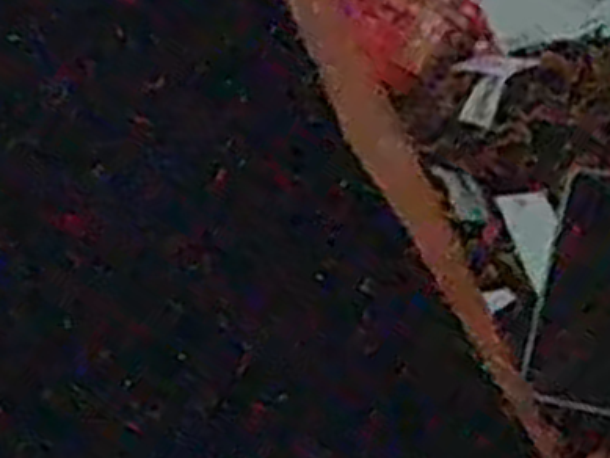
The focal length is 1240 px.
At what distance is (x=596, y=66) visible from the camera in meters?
0.739

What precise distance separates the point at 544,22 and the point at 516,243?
297 millimetres

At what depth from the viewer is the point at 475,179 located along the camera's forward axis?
0.668m

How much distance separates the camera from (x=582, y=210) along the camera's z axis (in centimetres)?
65.5

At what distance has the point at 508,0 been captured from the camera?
89.2 cm

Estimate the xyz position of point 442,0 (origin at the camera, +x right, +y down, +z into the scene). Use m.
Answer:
(0.103, -0.170, 0.918)

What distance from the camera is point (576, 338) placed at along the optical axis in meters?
0.599

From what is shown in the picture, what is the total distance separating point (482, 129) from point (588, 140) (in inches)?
2.37

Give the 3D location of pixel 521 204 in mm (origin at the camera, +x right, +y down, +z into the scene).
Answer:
(116, -13, 661)

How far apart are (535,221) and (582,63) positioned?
138 mm

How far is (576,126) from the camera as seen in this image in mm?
696

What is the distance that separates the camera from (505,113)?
0.701 meters

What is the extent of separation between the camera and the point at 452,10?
91.5 cm

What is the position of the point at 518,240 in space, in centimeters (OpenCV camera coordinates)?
(11.2, 0.6, 64.3)

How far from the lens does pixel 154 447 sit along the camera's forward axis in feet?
1.476
